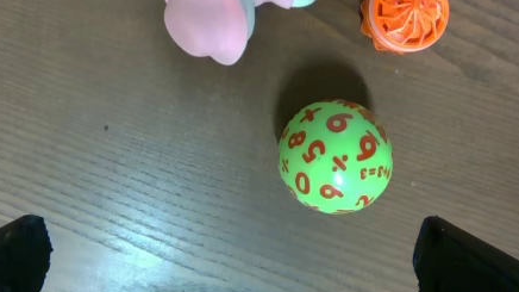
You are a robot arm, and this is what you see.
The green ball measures 61 millimetres across.
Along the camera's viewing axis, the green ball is 202 millimetres out.
